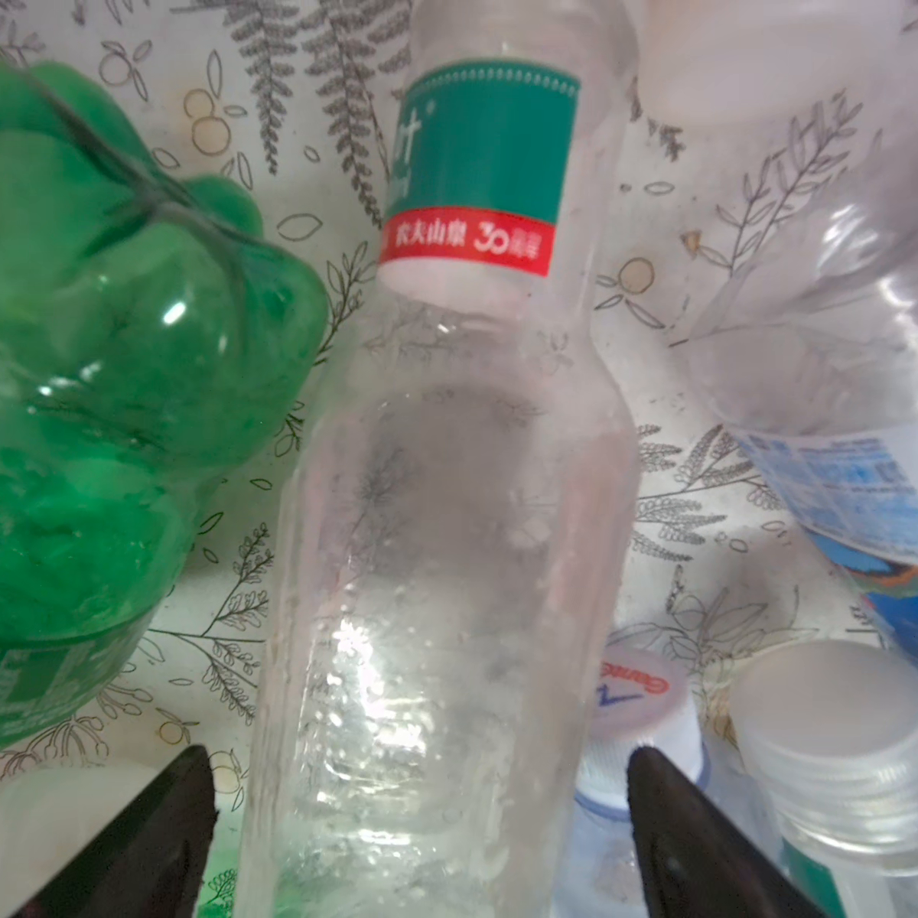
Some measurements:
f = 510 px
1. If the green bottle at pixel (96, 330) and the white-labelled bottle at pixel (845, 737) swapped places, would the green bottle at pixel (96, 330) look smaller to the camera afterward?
Yes
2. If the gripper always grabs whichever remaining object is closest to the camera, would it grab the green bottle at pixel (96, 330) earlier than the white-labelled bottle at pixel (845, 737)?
Yes
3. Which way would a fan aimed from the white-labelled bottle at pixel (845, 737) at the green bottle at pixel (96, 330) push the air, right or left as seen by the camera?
Left
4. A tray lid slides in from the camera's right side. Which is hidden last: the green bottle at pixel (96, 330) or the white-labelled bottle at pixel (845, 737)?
The green bottle
